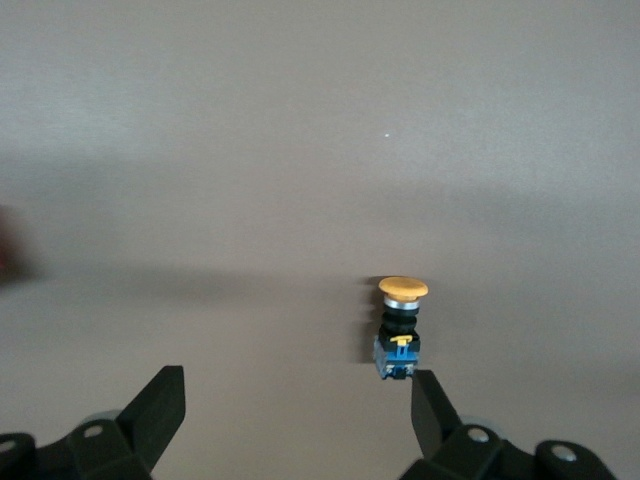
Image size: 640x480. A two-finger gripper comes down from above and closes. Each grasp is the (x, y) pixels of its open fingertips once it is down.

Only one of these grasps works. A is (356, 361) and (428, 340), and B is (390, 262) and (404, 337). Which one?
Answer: A

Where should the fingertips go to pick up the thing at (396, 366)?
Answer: [[365, 323], [422, 321]]

